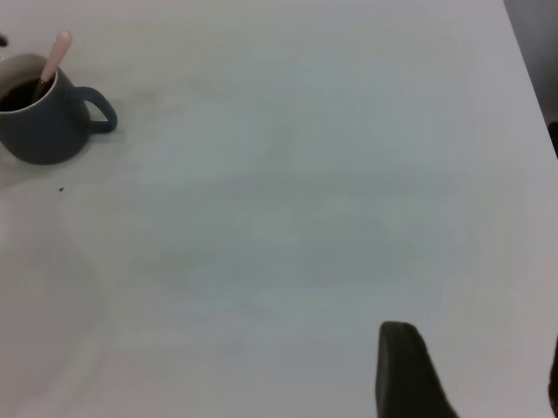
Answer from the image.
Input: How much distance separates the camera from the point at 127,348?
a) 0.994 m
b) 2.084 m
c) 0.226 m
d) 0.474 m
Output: d) 0.474 m
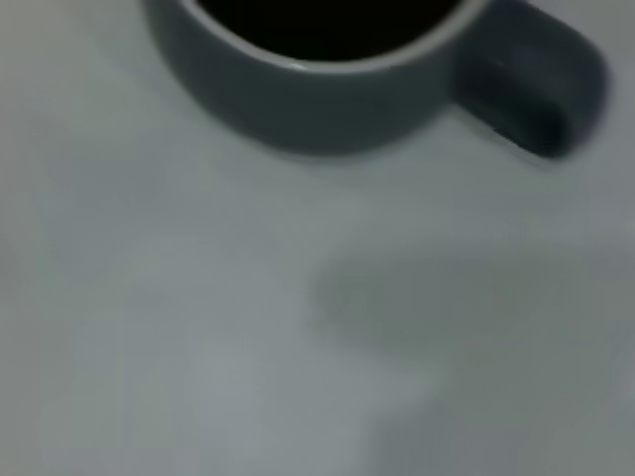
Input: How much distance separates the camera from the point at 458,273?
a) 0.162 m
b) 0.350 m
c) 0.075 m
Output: b) 0.350 m
